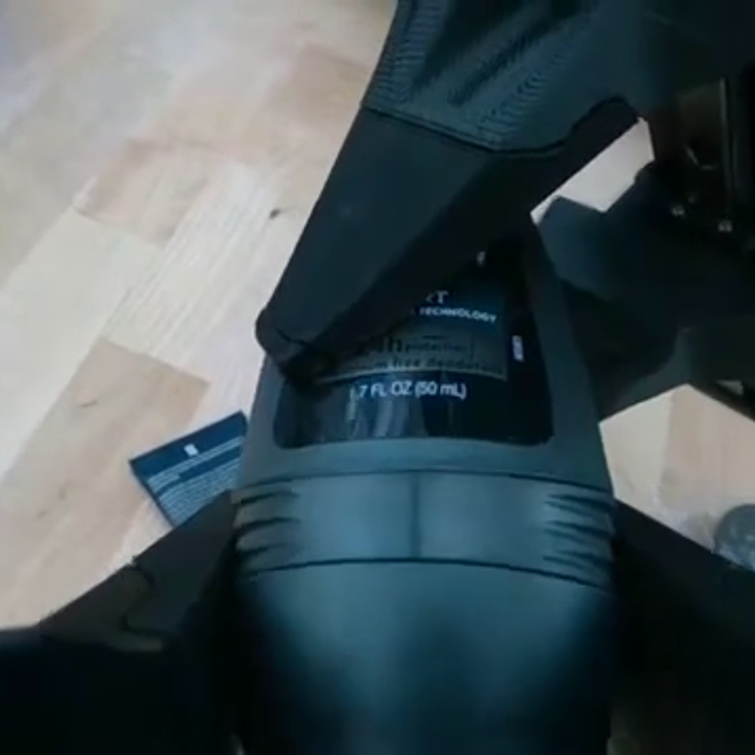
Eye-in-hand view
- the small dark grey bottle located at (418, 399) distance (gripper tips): 3 centimeters
